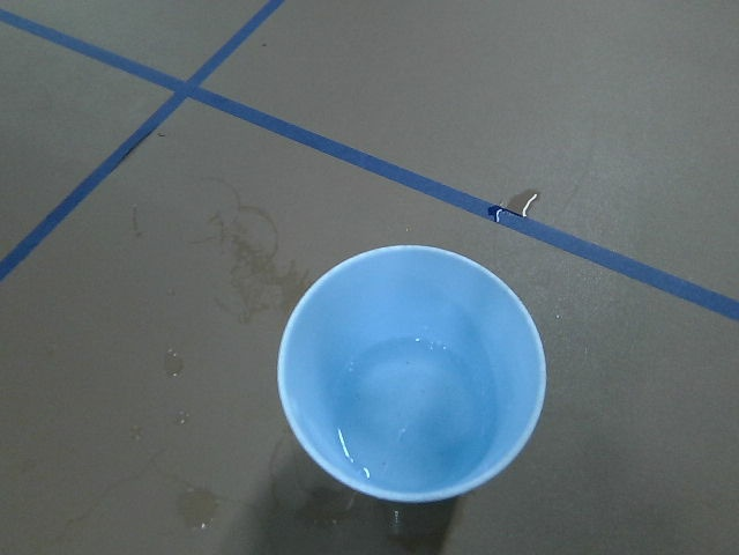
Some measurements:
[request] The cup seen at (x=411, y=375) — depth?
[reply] I'd say 229 mm.
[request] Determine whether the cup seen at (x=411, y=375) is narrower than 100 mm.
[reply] Yes.
